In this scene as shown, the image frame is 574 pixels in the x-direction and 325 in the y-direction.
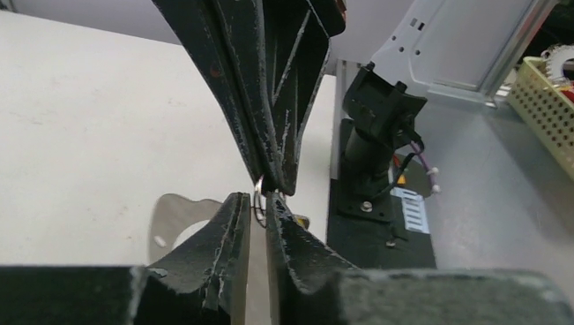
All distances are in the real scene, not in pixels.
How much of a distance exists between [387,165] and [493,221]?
0.159 m

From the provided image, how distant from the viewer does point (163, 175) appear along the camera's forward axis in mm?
478

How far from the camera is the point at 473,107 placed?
0.737 m

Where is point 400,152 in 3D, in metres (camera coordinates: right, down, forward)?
(0.170, -0.016, 0.589)

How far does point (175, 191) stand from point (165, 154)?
0.066m

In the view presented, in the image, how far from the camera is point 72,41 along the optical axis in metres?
0.674

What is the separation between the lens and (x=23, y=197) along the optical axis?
0.416m

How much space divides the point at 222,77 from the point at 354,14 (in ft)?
2.108

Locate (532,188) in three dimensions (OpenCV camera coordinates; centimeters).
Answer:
(36.4, 3.8, 59.2)

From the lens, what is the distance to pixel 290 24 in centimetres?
16.3

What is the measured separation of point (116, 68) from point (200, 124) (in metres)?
0.208

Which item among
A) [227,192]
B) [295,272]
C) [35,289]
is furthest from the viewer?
[227,192]

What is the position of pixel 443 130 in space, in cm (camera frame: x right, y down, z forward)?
(26.4, -5.5, 66.7)

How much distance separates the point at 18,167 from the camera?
445 mm

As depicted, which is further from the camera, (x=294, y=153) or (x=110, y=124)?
(x=110, y=124)

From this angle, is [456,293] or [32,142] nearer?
[456,293]

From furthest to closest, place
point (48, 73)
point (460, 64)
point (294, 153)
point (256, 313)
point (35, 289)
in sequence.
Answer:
point (460, 64) → point (48, 73) → point (256, 313) → point (294, 153) → point (35, 289)

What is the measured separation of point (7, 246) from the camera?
1.218 feet

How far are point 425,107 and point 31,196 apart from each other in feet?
2.073

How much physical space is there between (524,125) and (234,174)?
551 millimetres

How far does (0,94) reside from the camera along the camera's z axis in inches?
21.11

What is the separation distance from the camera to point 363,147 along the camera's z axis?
1.644 ft
